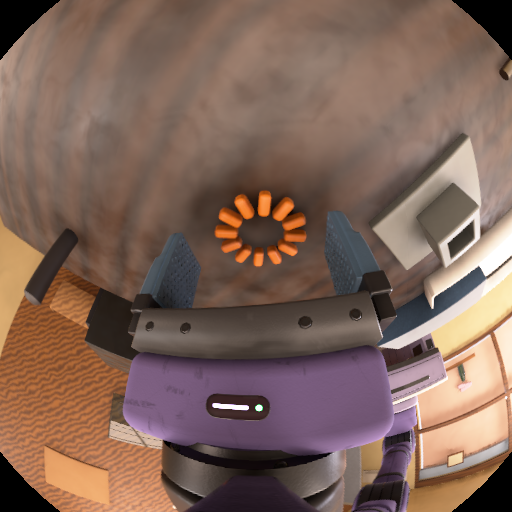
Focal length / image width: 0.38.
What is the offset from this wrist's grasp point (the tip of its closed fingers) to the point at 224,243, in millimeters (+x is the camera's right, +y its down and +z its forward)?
(-26, -1, 26)

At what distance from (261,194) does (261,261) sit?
6.3 centimetres

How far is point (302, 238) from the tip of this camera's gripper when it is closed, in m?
0.040

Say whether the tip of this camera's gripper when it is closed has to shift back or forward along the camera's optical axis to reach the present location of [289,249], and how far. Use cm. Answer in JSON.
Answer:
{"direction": "forward", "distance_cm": 2.5}

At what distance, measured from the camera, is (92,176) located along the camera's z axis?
4.29 inches

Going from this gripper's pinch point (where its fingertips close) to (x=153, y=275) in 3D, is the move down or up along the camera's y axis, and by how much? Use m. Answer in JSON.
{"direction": "down", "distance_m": 0.020}

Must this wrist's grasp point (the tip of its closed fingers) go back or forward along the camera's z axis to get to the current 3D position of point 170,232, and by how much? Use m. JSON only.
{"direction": "forward", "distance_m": 0.024}

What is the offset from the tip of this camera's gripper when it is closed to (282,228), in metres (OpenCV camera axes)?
(0.021, -0.013, 0.022)

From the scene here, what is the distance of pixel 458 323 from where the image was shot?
138.8cm

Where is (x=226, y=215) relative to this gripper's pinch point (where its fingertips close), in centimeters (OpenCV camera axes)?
(-2.1, -1.9, 0.2)

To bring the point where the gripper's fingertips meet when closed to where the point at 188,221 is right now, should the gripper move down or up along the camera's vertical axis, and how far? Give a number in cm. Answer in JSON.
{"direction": "up", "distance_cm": 1.8}

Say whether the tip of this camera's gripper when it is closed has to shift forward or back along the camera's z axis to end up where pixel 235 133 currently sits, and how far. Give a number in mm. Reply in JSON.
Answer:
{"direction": "back", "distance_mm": 32}

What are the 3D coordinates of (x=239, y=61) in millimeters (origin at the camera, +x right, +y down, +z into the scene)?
(-9, -104, 66)

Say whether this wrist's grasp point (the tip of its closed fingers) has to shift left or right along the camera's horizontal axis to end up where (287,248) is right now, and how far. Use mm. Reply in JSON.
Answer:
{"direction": "right", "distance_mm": 25}

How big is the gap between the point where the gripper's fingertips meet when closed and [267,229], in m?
0.027

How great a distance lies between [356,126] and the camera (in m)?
0.091

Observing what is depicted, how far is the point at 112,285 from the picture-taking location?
0.222 metres

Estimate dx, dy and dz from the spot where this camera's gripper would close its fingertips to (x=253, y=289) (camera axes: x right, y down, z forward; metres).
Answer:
(-0.003, 0.047, 0.085)

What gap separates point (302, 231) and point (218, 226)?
6.6 cm

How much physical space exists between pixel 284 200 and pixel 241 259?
0.064 meters
